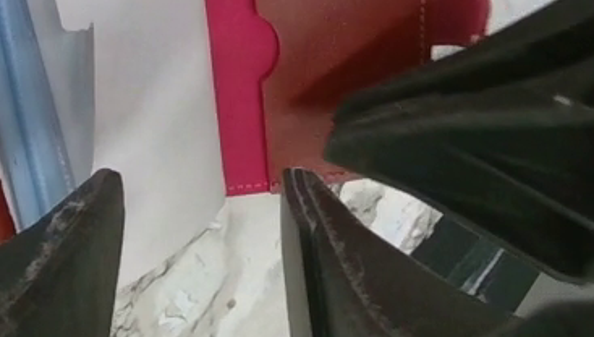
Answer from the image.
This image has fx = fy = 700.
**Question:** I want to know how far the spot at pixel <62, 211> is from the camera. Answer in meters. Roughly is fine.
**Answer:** about 0.11m

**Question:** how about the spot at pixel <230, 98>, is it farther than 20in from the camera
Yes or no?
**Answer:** no

